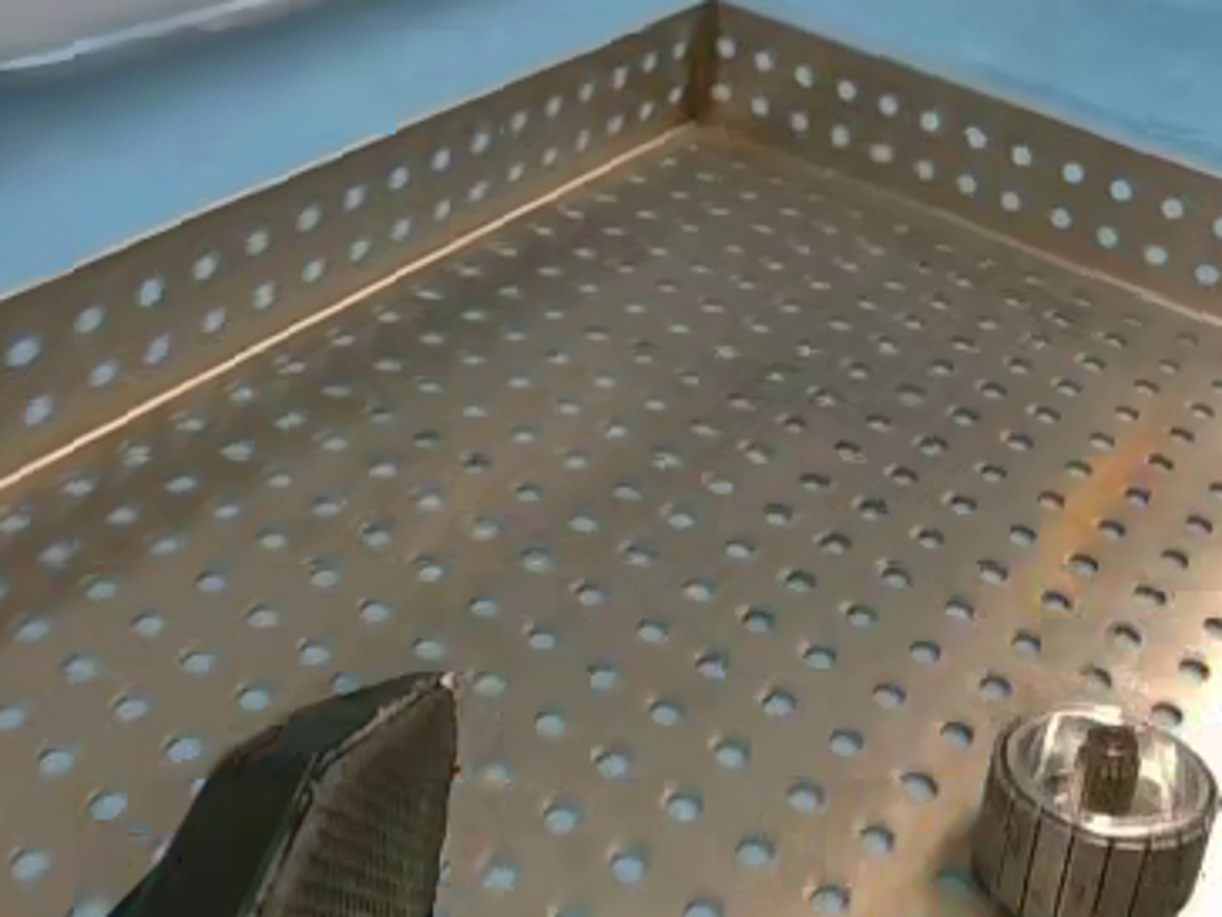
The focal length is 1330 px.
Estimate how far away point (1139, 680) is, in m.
0.25
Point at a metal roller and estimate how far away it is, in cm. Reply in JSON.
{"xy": [1096, 821], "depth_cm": 19.9}
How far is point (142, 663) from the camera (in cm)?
22.9
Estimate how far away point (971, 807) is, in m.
0.22
